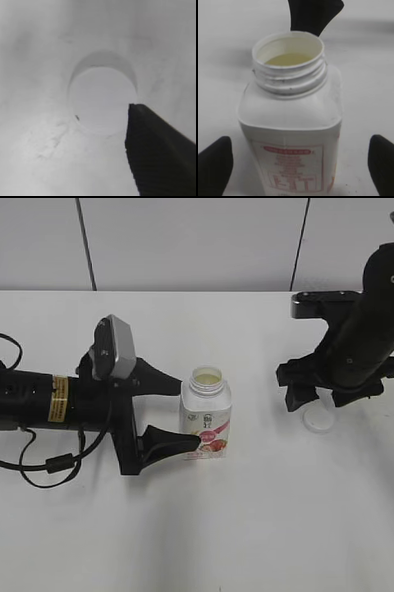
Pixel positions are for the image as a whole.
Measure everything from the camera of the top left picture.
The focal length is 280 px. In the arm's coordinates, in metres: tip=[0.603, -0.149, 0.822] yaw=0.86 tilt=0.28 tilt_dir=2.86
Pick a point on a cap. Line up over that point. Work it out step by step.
Cap: pixel (101, 91)
Spot straight below the gripper: (62, 103)
Offset right in the image ~ 0.021 m
Offset up in the image ~ 0.008 m
Image right, in the arm's axes = (cos(yaw), sin(yaw)) = (cos(0.86), sin(0.86)) = (0.652, 0.758)
Image up, in the arm's axes = (-sin(yaw), cos(yaw)) = (-0.758, 0.652)
Move = offset right * image right + offset up * image up = 0.021 * (0.652, 0.758) + 0.008 * (-0.758, 0.652) = (0.008, 0.021) m
Goal = tip + move = (0.603, -0.149) + (0.008, 0.021) = (0.611, -0.128) m
Distance to move = sqrt(0.008**2 + 0.021**2) = 0.022 m
Already lined up (within 0.02 m)? 0.022 >= 0.02, so no
